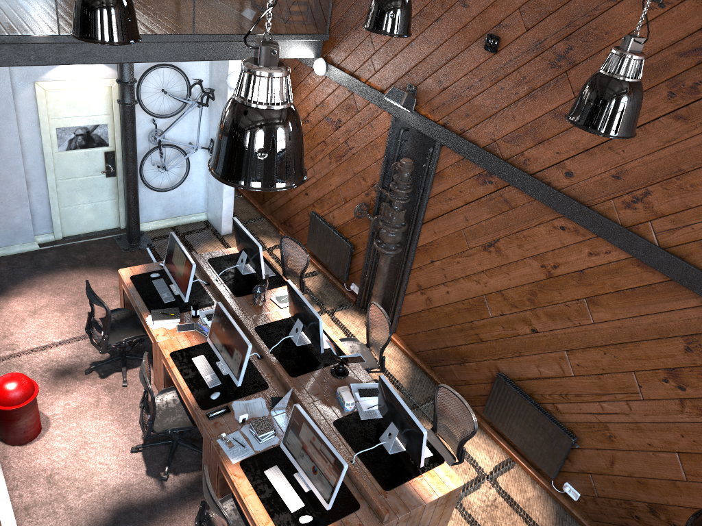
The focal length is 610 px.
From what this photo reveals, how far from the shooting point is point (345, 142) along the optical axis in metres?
7.84

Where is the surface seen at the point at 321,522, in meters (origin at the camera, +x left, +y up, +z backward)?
(0.23, -2.01, -4.70)

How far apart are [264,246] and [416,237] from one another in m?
3.06

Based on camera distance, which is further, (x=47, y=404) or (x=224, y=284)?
(x=224, y=284)

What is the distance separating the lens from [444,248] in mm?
6759

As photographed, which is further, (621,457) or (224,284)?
(224,284)

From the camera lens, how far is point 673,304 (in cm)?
477

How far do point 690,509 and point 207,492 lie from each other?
12.9 feet

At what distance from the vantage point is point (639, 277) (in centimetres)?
495

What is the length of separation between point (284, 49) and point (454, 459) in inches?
203

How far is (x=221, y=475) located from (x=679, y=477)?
3.85m

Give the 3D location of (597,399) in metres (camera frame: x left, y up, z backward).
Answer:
(-2.25, -1.25, -5.54)

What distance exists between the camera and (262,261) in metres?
6.98

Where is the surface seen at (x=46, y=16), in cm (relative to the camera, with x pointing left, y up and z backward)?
(288, 233, -575)

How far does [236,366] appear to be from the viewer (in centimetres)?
563

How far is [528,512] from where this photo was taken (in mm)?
5960

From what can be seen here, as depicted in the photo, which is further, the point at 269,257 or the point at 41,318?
the point at 269,257

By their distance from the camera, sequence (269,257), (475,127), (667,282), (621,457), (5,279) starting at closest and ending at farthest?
1. (667,282)
2. (621,457)
3. (475,127)
4. (5,279)
5. (269,257)

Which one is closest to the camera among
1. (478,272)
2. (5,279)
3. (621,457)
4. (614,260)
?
(614,260)

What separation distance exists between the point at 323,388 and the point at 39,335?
3.47 m

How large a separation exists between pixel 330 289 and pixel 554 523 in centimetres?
414

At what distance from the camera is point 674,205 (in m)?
4.60

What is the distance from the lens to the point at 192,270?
20.9 ft
